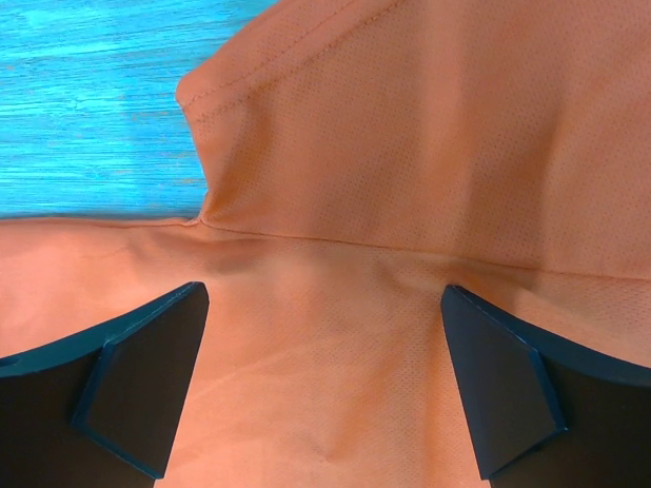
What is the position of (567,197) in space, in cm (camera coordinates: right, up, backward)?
(7.6, 1.5, -12.9)

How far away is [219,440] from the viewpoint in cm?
21.0

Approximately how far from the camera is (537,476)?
0.271 feet

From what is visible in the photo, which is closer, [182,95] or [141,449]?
[141,449]

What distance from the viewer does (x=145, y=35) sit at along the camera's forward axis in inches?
6.02

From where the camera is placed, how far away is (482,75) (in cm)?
12.5

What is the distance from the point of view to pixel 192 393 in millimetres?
205

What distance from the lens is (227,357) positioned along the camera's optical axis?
190 mm

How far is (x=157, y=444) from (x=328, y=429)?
0.095 metres

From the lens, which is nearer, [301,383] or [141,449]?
[141,449]

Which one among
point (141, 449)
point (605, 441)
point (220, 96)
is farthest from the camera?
point (220, 96)

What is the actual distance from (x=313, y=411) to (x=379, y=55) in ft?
0.487

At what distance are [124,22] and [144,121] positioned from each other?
0.118ft

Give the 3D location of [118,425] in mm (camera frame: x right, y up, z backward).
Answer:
(-45, -39, -89)

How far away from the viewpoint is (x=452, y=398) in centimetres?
16.3

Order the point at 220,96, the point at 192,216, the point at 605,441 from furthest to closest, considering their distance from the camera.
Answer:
1. the point at 192,216
2. the point at 220,96
3. the point at 605,441

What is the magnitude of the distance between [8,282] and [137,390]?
17.4 centimetres

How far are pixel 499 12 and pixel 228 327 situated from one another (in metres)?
0.156

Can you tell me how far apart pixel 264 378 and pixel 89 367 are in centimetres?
11.7

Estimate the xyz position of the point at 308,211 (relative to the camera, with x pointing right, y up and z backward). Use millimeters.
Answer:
(-7, 12, -156)

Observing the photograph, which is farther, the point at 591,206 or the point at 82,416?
the point at 591,206

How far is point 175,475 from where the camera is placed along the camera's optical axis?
0.752 feet

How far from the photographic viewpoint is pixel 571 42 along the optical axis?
0.380 feet
